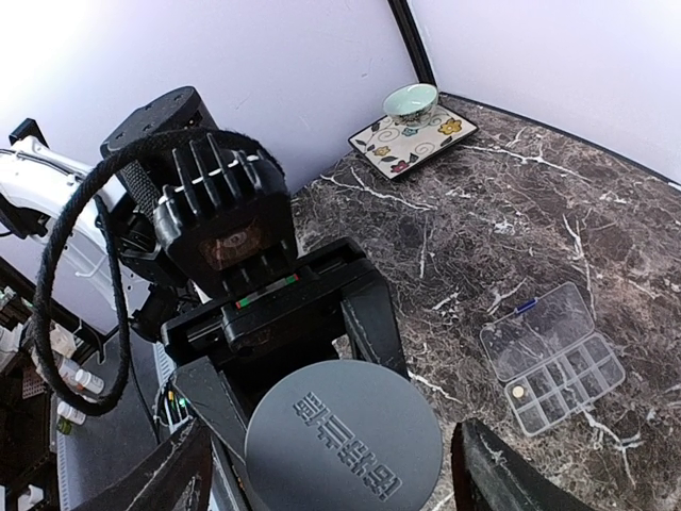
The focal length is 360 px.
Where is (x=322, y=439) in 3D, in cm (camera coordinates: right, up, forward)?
(-0.2, -4.7, 8.6)

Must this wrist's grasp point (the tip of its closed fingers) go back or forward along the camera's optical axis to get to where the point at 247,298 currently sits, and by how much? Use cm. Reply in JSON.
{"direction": "forward", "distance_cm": 6.0}

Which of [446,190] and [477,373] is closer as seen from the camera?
[477,373]

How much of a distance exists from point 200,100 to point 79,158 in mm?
563

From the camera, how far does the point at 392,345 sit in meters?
0.139

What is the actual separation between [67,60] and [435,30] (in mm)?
733

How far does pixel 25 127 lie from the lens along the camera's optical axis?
272 mm

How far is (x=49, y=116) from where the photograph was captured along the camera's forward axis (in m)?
0.486

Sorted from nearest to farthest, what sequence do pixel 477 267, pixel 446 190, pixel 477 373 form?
pixel 477 373
pixel 477 267
pixel 446 190

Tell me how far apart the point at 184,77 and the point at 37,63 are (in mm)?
284

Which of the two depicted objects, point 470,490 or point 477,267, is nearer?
point 470,490

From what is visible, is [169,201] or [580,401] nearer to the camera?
[169,201]

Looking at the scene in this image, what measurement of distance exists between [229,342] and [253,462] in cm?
6.7

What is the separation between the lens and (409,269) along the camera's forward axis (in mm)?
512

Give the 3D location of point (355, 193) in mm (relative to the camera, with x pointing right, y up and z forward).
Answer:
(47, 118, 673)

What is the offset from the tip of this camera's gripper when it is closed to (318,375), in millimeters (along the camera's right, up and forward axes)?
(-4, 19, 5)

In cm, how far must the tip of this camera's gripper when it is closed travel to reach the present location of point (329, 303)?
6.9

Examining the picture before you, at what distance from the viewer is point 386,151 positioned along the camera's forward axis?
69.5cm

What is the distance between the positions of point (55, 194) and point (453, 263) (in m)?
0.475

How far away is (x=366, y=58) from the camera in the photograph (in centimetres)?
73.3

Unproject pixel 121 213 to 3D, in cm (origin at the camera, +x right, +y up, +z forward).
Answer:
(-15.7, 3.2, 24.2)

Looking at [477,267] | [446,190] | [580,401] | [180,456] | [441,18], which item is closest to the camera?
[180,456]

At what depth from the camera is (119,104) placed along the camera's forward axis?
1.797 feet

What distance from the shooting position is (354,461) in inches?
3.19

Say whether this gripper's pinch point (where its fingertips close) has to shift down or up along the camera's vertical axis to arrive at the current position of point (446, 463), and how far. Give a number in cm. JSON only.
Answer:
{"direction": "down", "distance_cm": 16.6}

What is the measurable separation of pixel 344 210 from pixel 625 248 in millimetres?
466

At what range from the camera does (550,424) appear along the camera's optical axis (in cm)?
30.3
